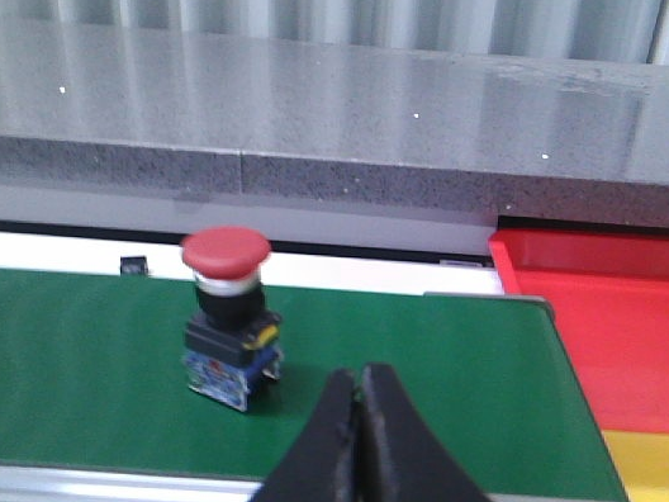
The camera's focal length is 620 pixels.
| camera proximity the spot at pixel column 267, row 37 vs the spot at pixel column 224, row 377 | the spot at pixel column 224, row 377 |
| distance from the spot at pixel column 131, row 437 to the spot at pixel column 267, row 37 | 35 inches |
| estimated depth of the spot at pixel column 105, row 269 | 21 inches |
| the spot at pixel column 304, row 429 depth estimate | 4 inches |
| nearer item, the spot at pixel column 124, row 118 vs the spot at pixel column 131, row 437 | the spot at pixel column 131, row 437 |
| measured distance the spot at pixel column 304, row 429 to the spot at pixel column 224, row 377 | 8 inches |
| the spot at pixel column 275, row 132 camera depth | 22 inches |
